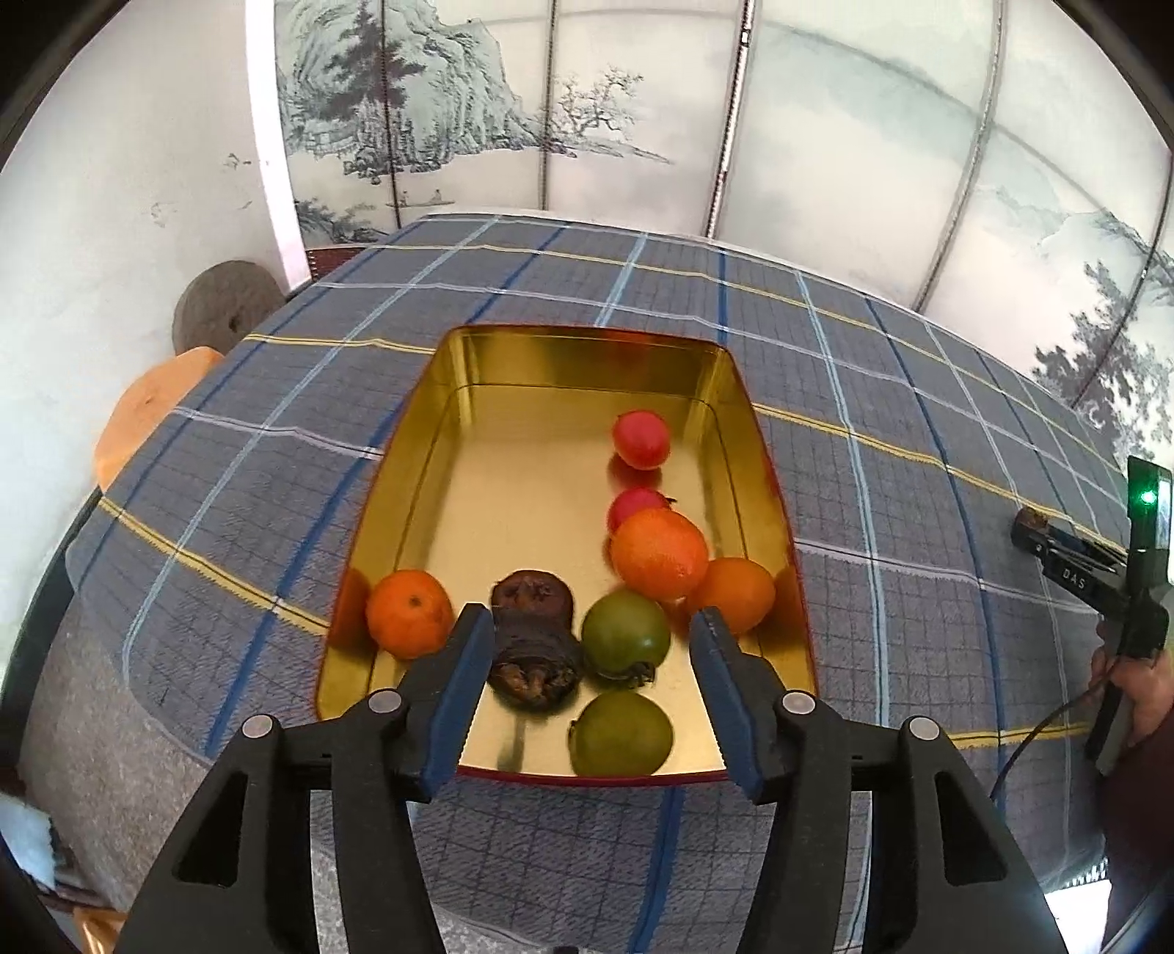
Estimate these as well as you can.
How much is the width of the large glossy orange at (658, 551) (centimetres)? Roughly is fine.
4 centimetres
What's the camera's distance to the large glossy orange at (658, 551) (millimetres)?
171 millimetres
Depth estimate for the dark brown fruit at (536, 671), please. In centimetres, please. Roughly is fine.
15 centimetres
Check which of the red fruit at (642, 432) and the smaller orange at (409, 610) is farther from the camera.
the red fruit
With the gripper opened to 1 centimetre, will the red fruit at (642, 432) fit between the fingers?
no
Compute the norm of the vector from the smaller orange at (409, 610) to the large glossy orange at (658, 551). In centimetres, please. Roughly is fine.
10 centimetres
